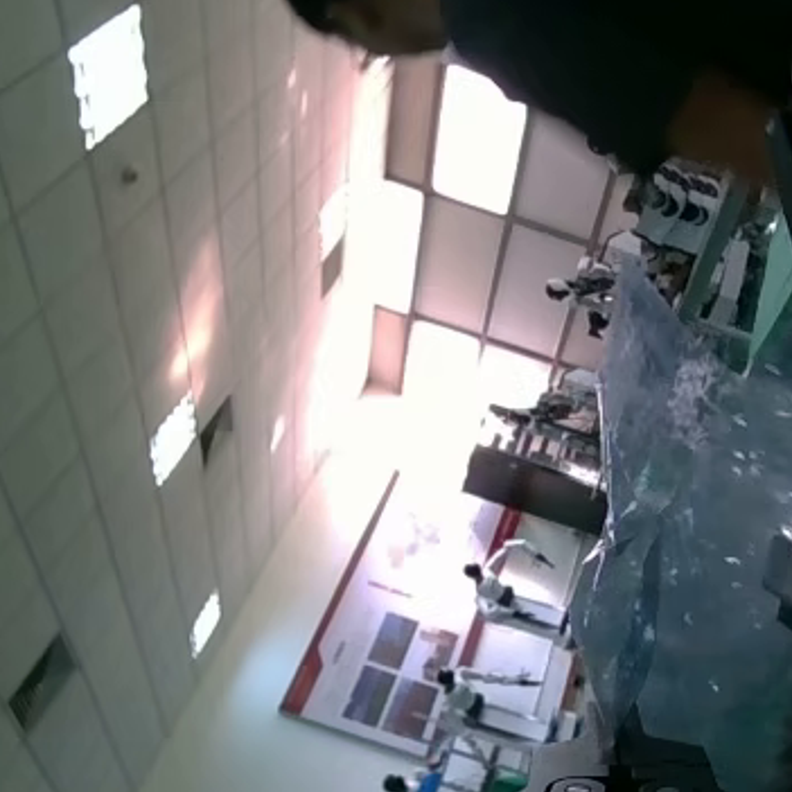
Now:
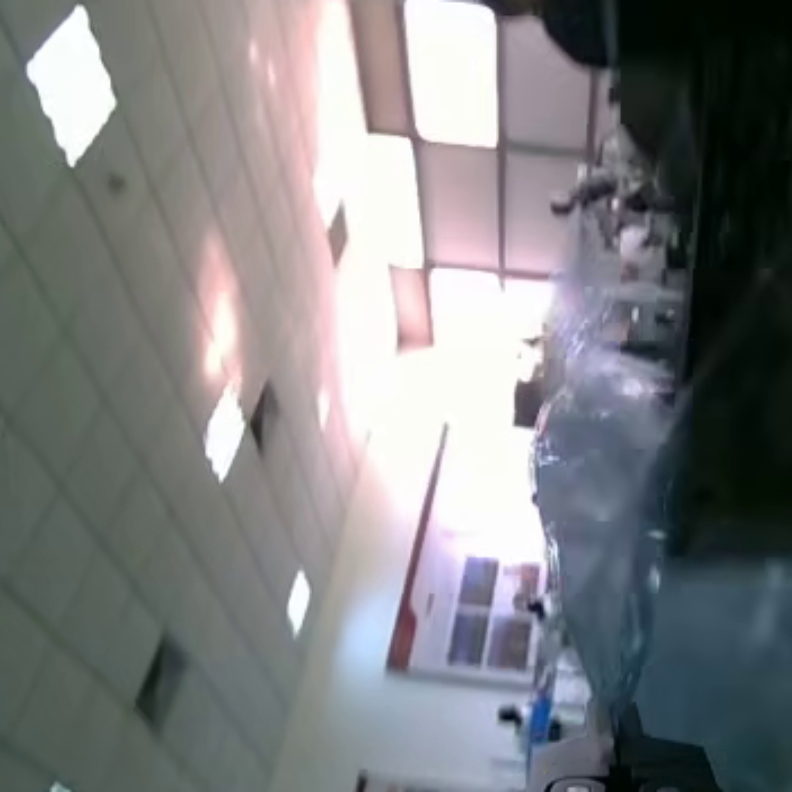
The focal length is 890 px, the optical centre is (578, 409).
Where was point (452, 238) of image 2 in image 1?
[442, 294]
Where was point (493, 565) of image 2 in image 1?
[411, 626]
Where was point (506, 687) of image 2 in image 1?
[398, 754]
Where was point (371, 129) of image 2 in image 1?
[387, 175]
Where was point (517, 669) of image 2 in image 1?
[413, 738]
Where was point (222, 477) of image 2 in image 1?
[160, 481]
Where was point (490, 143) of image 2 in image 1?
[500, 211]
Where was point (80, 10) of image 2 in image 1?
[135, 8]
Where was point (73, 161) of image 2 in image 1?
[91, 145]
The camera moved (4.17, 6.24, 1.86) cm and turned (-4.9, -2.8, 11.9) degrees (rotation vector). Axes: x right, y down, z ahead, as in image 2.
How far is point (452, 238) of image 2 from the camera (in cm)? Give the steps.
Match in image 1: (442, 294)
Lens distortion: small
Without the rotation = (442, 294) rotated by (4.9, 2.8, -11.9) degrees = (456, 244)
Shift in y = 244 - 238 = 6 px, too small to triangulate
Estimated depth ≈ 846.0 cm
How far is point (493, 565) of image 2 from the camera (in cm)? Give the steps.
Match in image 1: (411, 626)
Lens distortion: small
Without the rotation = (411, 626) rotated by (4.9, 2.8, -11.9) degrees = (497, 571)
Shift in y = 571 - 565 = 6 px, too small to triangulate
Estimated depth ≈ 814.7 cm
